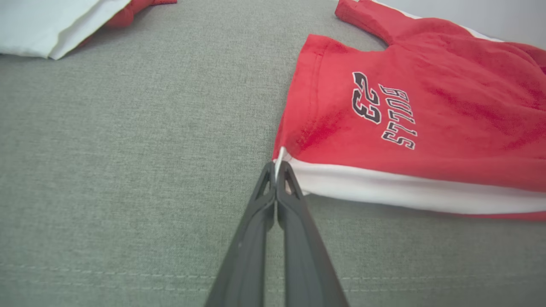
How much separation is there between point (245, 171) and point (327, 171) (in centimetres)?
5.2

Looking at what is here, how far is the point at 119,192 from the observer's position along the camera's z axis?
0.120 m

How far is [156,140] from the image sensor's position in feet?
0.454

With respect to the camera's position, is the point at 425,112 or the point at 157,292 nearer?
the point at 157,292

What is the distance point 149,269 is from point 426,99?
25.4cm

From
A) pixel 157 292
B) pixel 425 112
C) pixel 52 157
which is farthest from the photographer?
pixel 425 112

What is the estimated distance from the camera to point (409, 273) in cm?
11.9

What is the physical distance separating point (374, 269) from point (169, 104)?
0.178 metres

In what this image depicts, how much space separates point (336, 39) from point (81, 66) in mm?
251

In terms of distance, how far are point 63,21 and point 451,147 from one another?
1.096 feet

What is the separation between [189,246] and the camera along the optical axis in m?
0.113

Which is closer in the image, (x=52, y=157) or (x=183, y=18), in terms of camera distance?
(x=52, y=157)

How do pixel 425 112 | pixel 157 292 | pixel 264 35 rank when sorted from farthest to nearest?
pixel 264 35 > pixel 425 112 > pixel 157 292

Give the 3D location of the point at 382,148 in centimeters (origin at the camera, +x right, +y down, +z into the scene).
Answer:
(7.9, -1.1, 14.7)

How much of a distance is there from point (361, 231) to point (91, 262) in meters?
0.153

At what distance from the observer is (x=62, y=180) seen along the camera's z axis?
0.119 m

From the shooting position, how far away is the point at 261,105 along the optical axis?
0.163m

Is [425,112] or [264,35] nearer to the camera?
[425,112]

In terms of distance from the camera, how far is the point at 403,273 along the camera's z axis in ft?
0.388

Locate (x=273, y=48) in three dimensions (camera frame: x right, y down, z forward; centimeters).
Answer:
(0.1, -11.5, 20.4)

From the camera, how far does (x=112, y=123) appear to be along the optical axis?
140 millimetres

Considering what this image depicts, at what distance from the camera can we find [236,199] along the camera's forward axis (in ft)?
0.416

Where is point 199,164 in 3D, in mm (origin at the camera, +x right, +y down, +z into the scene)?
(-48, 1, 134)
